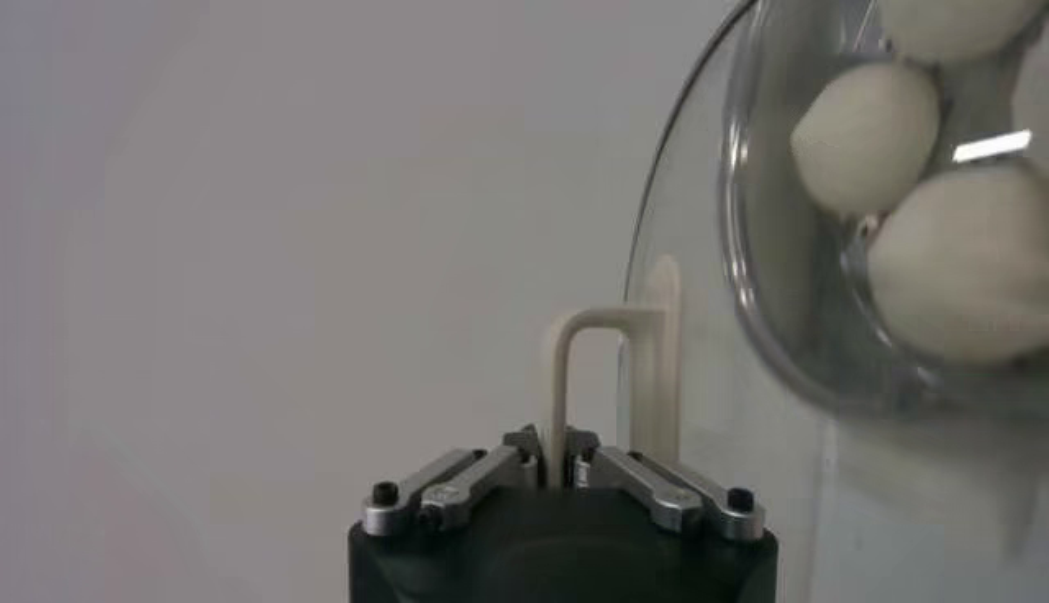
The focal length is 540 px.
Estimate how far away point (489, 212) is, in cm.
53.5
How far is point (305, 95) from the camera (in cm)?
52.5
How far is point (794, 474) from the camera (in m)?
0.557
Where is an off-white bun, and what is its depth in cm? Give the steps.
Location: (869, 128)
Edge pixels: (815, 101), (920, 171)
Size in the image = √((920 - 815)² + (171 - 101)²) = 126 px
Actual size ≈ 6.7 cm
Distance from the camera = focal length × actual size / size in the image = 540 × 6.7 / 126 = 28.7 cm
